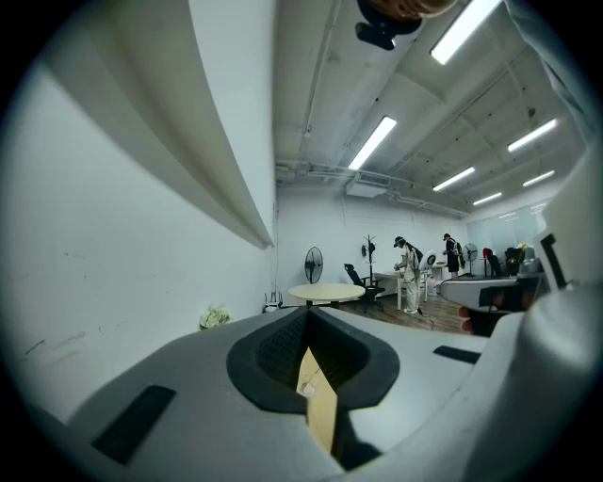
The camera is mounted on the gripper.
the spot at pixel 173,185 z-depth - 1.0 ft.
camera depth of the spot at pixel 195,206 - 1.5 ft.
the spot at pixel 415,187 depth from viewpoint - 12.1 ft.
